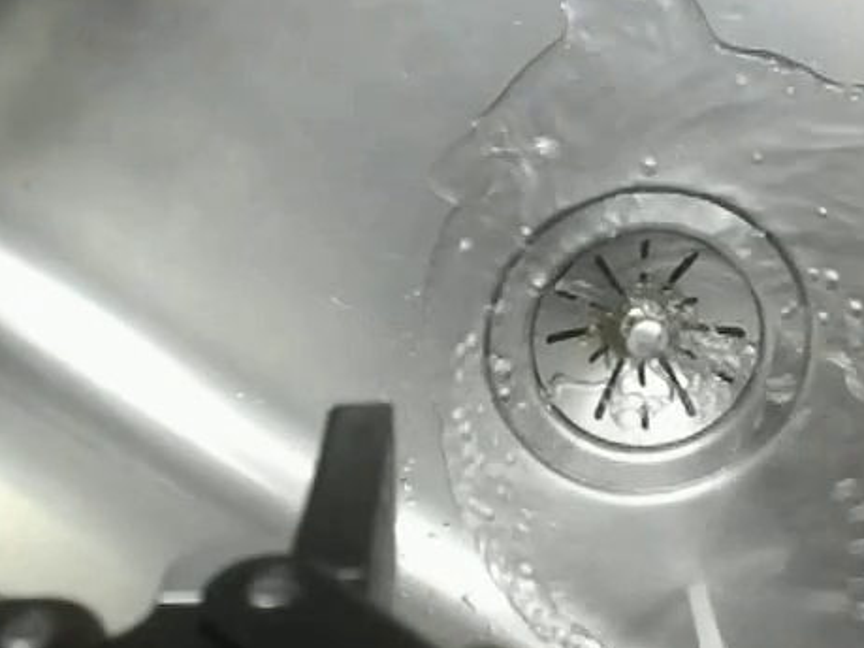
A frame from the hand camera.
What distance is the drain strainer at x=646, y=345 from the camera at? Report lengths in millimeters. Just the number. 478
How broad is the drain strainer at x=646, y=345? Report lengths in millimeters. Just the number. 110
